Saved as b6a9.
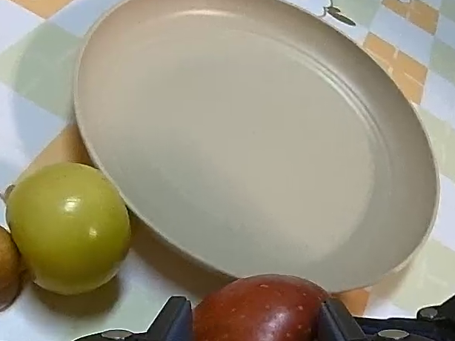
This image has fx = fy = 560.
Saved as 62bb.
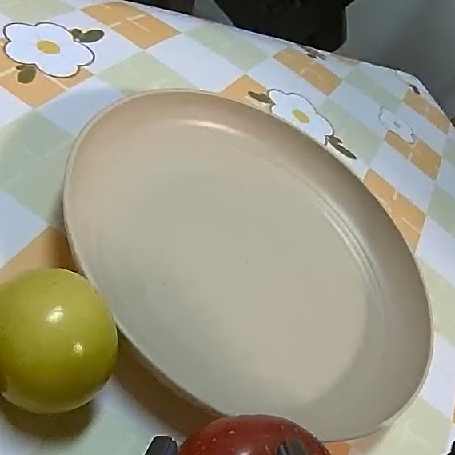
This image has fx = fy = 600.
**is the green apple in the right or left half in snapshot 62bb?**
Left

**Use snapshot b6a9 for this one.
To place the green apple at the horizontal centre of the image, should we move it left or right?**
Right

